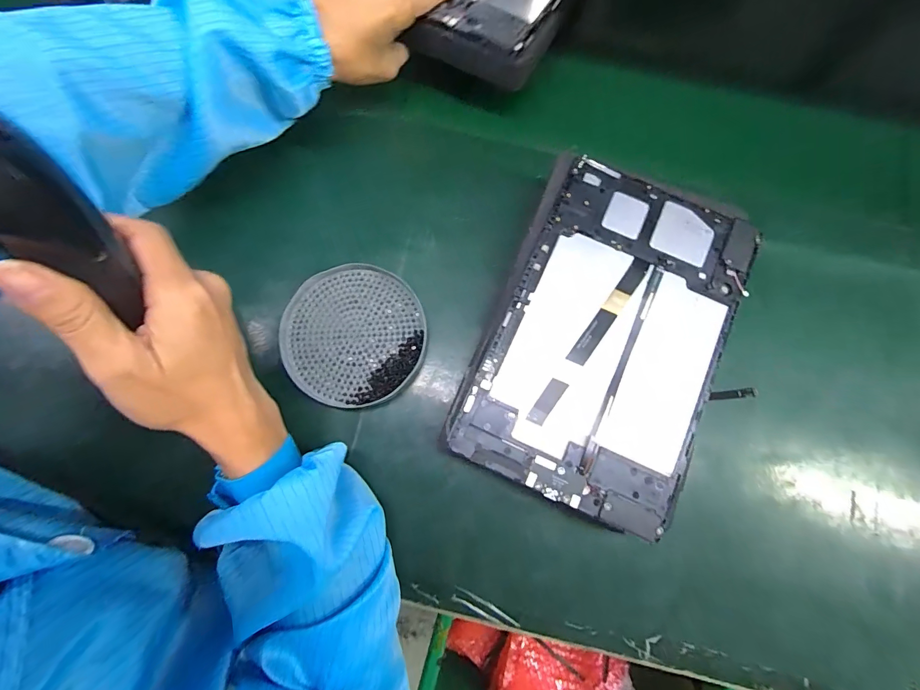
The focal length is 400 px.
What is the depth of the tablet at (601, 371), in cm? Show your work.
Endpoints: (680, 190), (552, 502)
Physical size ≈ 24.2 cm
Apparent size = √((680 - 552)² + (502 - 190)²) = 337 px
Distance from the camera = focal length × physical size / apparent size = 400 × 24.2 / 337 = 28.7 cm
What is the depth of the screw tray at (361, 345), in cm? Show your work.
Endpoints: (278, 335), (426, 335)
Physical size ≈ 12.2 cm
Apparent size = 426 - 278 = 148 px
Distance from the camera = focal length × physical size / apparent size = 400 × 12.2 / 148 = 33.0 cm
